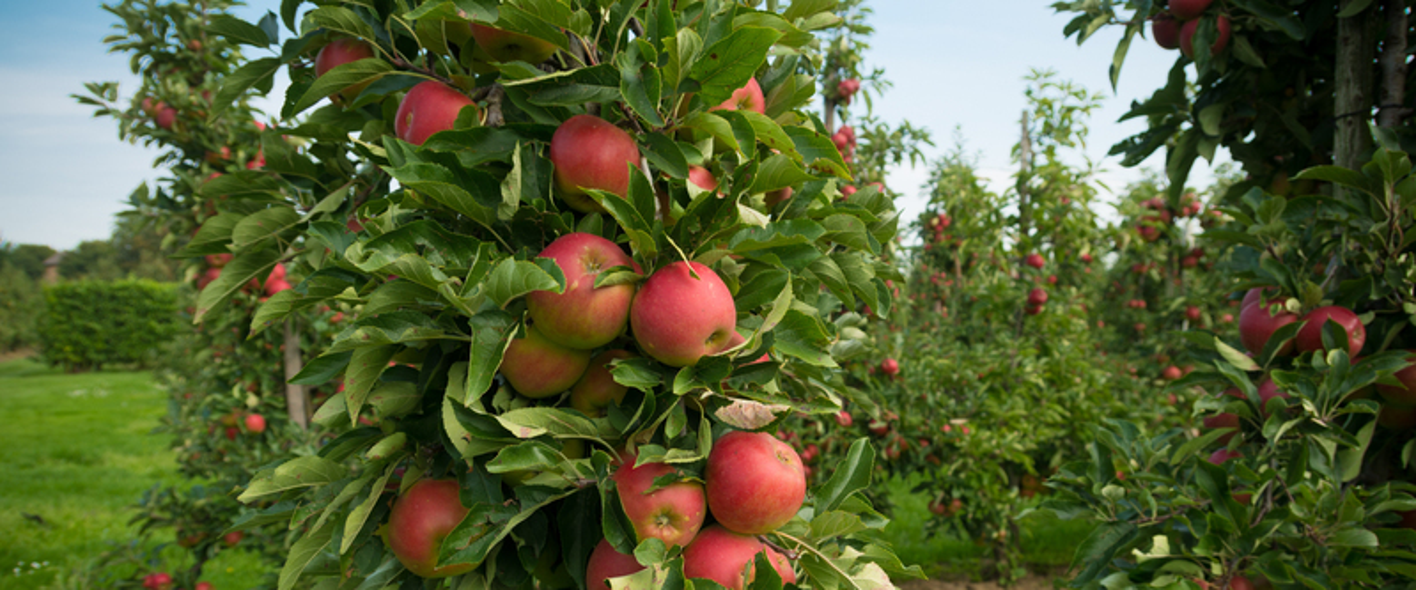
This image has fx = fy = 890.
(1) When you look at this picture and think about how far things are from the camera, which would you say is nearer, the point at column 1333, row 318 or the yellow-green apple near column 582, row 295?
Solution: The yellow-green apple near column 582, row 295 is closest.
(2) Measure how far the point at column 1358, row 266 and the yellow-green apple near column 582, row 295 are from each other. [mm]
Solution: About 829 millimetres apart.
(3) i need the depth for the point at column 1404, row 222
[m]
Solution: Around 0.889 metres.
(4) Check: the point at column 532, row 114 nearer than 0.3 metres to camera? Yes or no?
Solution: no
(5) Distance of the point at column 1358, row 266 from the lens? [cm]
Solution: I'd say 92.9 centimetres.
